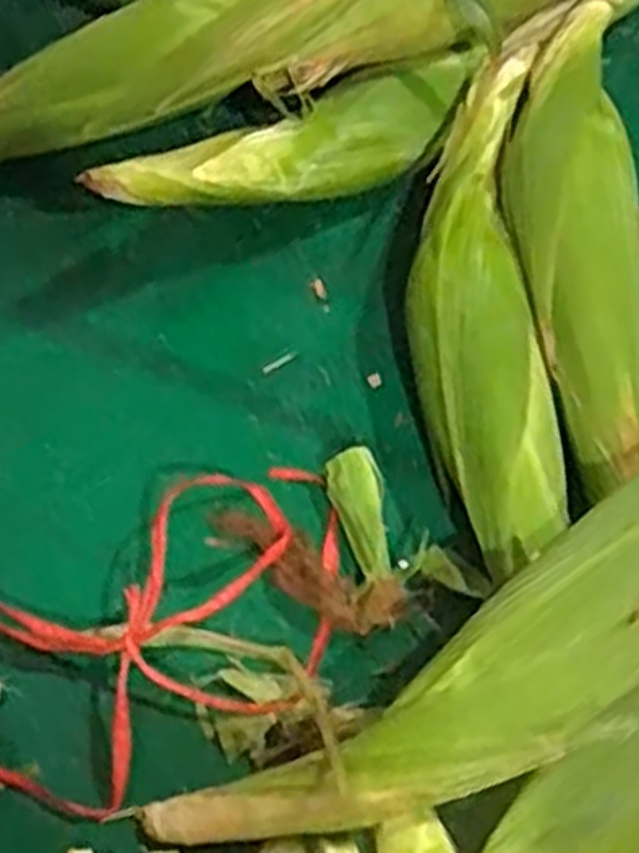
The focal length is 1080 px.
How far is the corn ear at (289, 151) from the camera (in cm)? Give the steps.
Edge pixels: (89, 190), (480, 51)
Physical size ≈ 21.8 cm
Size in pixels = √((480 - 89)² + (190 - 51)²) = 415 px
Distance = focal length × physical size / size in pixels = 1080 × 21.8 / 415 = 56.7 cm
